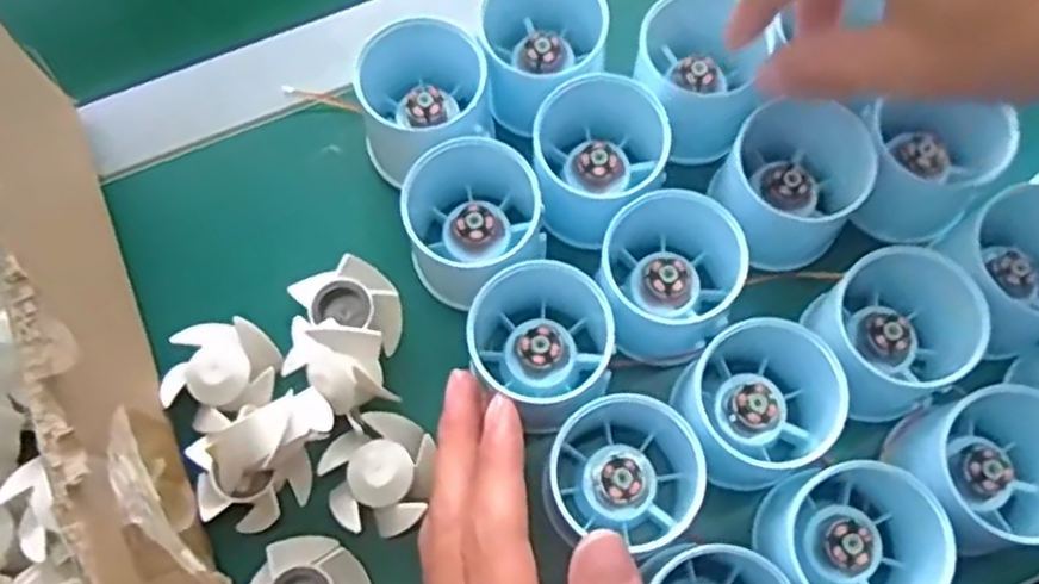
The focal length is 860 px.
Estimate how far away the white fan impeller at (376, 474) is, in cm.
32.6
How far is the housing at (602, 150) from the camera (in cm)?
34.8
